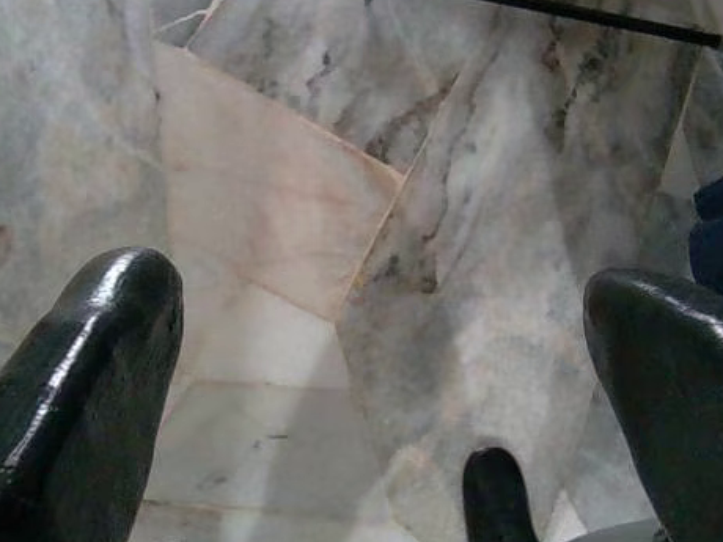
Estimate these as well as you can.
sensor-to-point column 285, row 413 distance: 644mm.
nearer item, point column 445, row 60 vs point column 344, row 387: Point column 344, row 387.
nearer to lens (point column 382, row 176 / point column 134, row 407): Point column 134, row 407.
